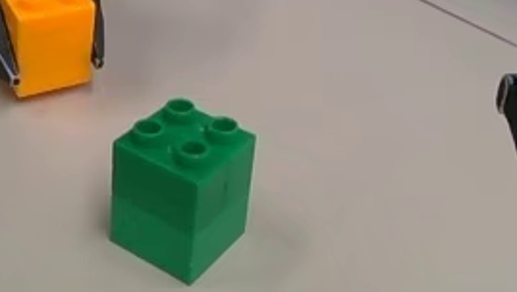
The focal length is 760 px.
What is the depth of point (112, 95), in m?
0.32
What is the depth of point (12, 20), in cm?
29.3
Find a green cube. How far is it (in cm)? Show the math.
Position in the image: (184, 165)
Edges: (112, 184), (247, 197)
Span in the image = √((247 − 112)² + (197 − 184)²) = 136 px
Physical span ≈ 4.1 cm
Depth = focal length × physical span ÷ span in the image = 760 × 4.1 ÷ 136 = 22.9 cm
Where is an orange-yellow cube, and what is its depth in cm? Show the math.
Position in the image: (51, 12)
Edges: (10, 34), (95, 16)
Span in the image = √((95 − 10)² + (34 − 16)²) = 87 px
Physical span ≈ 3.3 cm
Depth = focal length × physical span ÷ span in the image = 760 × 3.3 ÷ 87 = 28.8 cm
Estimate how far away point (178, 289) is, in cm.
22.7
